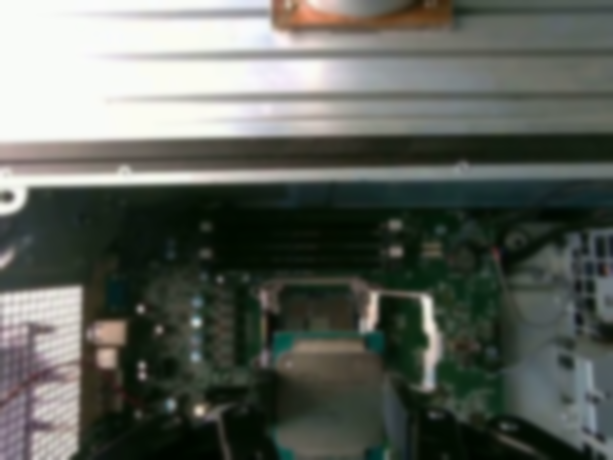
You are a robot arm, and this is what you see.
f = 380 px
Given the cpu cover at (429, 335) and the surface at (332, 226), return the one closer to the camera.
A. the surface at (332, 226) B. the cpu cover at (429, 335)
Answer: B.
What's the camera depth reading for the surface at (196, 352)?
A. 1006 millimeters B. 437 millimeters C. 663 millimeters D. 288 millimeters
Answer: D.
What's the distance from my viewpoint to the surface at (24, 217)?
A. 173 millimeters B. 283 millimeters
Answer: A.
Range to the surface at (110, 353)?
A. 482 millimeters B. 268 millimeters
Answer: B.
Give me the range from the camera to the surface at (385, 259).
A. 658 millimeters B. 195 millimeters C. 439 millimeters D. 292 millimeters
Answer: D.
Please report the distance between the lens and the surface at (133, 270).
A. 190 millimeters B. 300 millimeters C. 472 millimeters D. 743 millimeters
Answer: B.
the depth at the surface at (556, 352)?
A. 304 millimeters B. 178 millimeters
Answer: A.
